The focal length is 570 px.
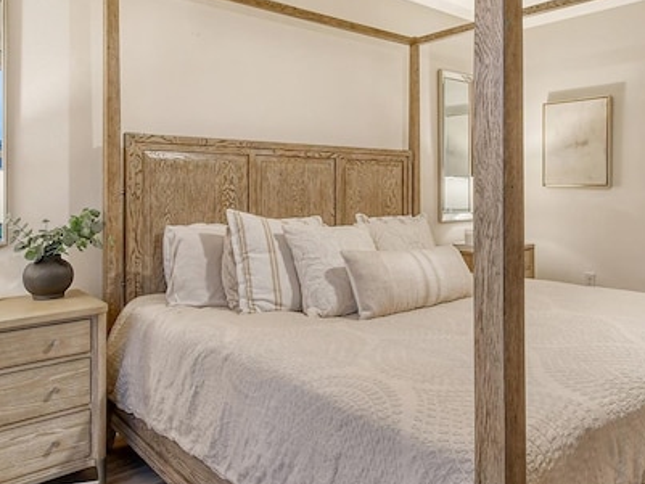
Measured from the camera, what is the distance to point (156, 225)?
2.81m

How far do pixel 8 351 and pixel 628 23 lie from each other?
433 centimetres

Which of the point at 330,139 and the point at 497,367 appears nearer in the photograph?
the point at 497,367

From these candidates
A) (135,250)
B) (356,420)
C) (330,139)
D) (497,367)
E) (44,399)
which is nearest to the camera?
(497,367)

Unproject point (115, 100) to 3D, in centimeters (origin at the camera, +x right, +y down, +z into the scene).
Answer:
(-93, -64, 261)

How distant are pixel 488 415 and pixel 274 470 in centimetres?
75

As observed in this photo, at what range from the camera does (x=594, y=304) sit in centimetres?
243

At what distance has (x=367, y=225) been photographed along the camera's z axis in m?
2.96

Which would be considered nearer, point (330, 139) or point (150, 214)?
point (150, 214)

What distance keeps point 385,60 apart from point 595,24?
173 centimetres

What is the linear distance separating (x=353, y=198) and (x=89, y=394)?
1889 millimetres

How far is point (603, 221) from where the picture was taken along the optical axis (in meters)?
4.24

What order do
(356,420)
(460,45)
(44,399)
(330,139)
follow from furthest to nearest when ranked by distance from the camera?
(460,45), (330,139), (44,399), (356,420)

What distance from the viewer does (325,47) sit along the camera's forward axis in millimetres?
3590

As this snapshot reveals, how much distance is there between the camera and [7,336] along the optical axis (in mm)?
2105

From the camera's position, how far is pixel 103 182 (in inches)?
107

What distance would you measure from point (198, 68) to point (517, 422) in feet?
8.46

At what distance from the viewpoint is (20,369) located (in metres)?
2.13

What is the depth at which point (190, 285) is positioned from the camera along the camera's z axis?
251 cm

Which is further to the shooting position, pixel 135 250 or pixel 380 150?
pixel 380 150

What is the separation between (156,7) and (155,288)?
4.62 feet

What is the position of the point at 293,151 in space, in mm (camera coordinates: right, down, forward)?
(-163, -521, 3277)

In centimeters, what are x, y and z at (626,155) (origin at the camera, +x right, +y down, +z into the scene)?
(226, -65, 409)
